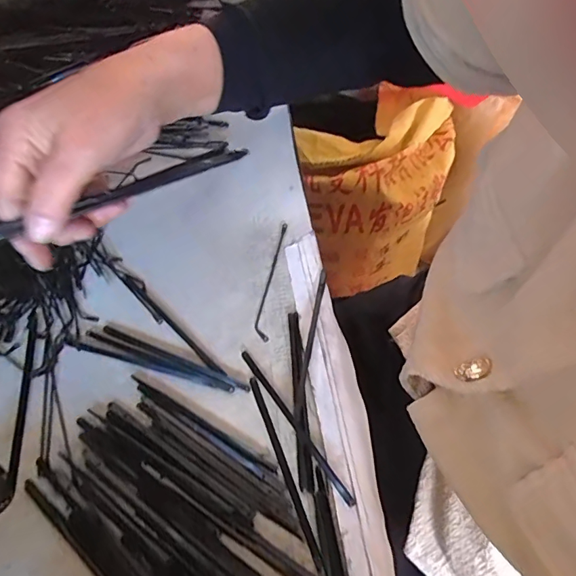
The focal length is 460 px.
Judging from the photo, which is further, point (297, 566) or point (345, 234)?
point (345, 234)

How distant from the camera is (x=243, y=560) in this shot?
0.699ft

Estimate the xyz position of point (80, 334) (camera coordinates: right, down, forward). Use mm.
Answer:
(-127, 28, 281)

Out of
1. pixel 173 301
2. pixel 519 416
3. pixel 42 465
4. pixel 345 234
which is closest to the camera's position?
pixel 519 416

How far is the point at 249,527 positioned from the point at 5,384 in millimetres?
164

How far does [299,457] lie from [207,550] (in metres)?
0.06

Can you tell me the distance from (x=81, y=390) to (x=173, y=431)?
0.06 m

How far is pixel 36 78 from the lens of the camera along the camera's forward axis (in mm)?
409

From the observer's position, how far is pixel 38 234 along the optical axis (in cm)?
24.9

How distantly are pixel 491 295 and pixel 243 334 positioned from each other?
138mm

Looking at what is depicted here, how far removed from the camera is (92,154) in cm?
24.4

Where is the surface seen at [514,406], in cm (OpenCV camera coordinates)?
(10.2, 5.3, 20.6)

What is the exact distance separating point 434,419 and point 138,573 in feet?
0.52

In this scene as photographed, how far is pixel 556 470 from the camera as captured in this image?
183 millimetres

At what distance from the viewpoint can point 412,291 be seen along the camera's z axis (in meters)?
0.45

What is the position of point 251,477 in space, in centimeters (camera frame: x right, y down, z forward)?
(-1.9, 9.6, 23.2)

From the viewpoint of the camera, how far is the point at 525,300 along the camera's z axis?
19.9 centimetres

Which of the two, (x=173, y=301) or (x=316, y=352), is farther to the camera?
(x=173, y=301)

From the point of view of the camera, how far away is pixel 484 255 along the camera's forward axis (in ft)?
0.80

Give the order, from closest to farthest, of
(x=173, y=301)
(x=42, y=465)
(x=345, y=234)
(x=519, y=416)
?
(x=519, y=416), (x=42, y=465), (x=173, y=301), (x=345, y=234)

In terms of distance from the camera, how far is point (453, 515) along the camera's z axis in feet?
0.97

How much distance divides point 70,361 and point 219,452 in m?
0.11

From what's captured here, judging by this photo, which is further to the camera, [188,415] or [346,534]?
[188,415]
